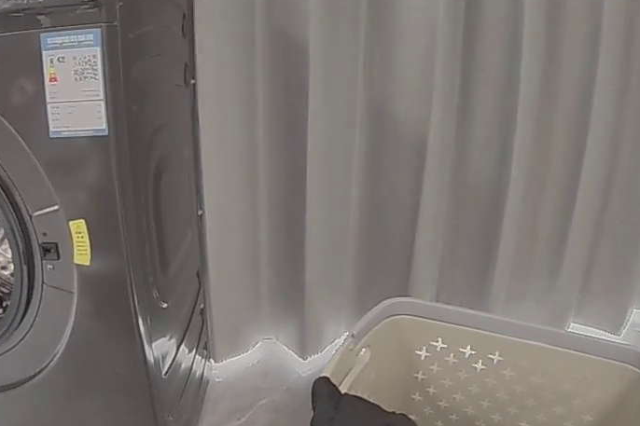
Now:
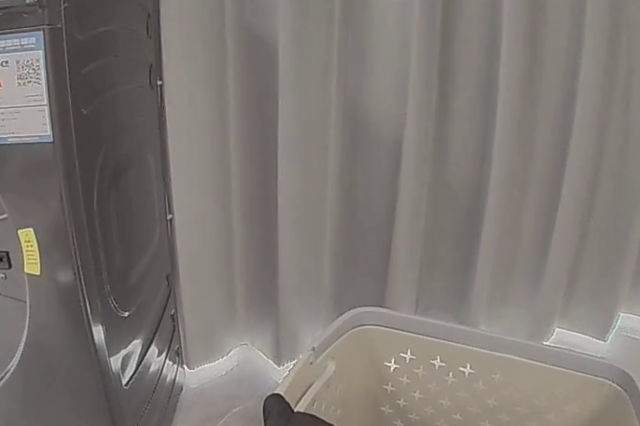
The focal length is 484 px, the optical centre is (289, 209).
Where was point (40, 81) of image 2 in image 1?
[96, 77]
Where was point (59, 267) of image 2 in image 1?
[107, 259]
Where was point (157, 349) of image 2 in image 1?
[189, 341]
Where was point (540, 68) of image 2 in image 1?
[558, 70]
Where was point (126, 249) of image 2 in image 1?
[166, 242]
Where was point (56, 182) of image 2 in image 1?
[107, 175]
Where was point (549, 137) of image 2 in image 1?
[566, 137]
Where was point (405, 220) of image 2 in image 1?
[428, 216]
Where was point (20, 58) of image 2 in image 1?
[77, 54]
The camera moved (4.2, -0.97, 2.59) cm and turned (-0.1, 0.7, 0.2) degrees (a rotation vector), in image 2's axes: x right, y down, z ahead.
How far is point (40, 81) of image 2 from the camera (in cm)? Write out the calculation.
Match in image 1: (96, 77)
Lens distortion: too large to triangulate
Estimated depth ≈ 43.4 cm
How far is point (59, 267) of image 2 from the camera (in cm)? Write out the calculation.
Match in image 1: (107, 259)
Lens distortion: too large to triangulate
Estimated depth ≈ 49.9 cm
